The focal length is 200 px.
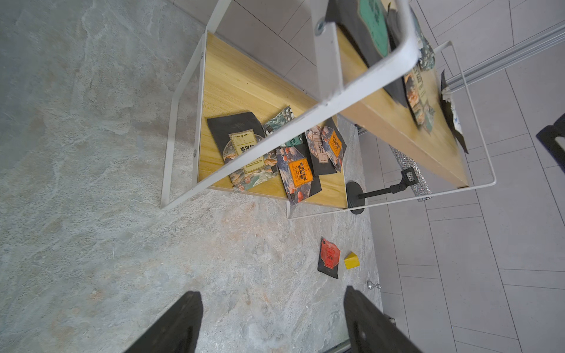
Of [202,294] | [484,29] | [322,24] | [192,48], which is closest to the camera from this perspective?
[322,24]

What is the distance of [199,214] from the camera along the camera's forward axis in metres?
0.357

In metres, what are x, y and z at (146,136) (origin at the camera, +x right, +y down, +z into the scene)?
(-0.213, -0.077, 0.329)

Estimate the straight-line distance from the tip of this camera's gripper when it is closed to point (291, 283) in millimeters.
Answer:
395

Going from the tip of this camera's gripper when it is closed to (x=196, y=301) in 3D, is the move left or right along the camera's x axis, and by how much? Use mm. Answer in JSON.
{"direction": "left", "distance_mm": 36}

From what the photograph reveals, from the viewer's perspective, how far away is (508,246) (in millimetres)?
536

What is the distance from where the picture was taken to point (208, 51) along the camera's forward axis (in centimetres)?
24.8

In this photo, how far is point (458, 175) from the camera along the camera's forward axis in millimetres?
214

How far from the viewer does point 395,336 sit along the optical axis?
2.46 inches

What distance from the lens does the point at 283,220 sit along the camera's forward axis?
0.477 meters

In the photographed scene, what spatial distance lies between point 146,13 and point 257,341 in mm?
619

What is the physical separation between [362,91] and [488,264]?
78.4 centimetres

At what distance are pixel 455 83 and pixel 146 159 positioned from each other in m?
0.906

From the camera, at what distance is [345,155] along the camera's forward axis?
0.728 meters

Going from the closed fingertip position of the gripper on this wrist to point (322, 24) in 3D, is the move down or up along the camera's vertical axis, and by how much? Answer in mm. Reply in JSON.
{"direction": "up", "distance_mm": 119}

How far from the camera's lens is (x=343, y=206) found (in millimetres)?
366

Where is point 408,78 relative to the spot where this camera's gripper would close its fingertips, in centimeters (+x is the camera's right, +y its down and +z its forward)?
(9.4, -12.1, 4.3)

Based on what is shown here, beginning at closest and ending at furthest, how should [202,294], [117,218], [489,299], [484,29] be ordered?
1. [117,218]
2. [202,294]
3. [484,29]
4. [489,299]

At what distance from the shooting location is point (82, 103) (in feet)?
0.935

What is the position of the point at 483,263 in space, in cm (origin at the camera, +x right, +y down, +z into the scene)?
(60.0, 20.8, 56.5)

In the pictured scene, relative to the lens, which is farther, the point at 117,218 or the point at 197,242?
the point at 197,242

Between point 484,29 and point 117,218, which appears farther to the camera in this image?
point 484,29

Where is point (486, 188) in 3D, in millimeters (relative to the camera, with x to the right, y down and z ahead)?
(625, 8, 580)

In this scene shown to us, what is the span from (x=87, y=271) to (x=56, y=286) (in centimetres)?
2.9

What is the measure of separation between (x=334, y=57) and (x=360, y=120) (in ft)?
0.118

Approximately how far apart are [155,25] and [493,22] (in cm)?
77.9

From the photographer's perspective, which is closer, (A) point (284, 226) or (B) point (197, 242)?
(B) point (197, 242)
